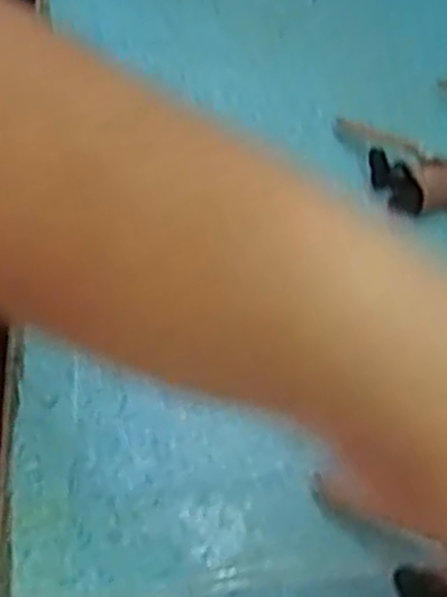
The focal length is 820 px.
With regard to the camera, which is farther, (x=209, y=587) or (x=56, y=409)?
(x=56, y=409)

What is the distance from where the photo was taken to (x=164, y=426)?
0.988 ft

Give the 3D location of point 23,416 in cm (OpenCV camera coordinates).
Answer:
(-7.2, 4.2, 29.6)

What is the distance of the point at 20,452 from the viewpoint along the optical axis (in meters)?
0.289

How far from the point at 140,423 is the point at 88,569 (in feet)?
0.175

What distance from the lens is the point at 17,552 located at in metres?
0.269

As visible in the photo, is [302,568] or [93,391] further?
[93,391]

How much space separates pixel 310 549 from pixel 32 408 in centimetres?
10.8

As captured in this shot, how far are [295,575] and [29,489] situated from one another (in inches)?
3.63

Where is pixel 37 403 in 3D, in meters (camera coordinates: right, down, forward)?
(-0.068, 0.038, 0.299)

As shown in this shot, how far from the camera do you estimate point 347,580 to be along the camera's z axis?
0.908ft

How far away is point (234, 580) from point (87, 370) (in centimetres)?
9.1

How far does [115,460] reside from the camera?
29.3cm

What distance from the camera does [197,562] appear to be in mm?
275

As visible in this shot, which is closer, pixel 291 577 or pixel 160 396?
pixel 291 577

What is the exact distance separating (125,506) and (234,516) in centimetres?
3.7

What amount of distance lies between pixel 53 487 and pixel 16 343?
5.8 cm

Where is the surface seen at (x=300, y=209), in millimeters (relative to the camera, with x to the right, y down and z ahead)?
(15, -18, 164)

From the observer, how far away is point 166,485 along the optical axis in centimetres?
28.9

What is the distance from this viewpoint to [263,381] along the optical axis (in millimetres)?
193

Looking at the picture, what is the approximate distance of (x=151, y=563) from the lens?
27.3 cm
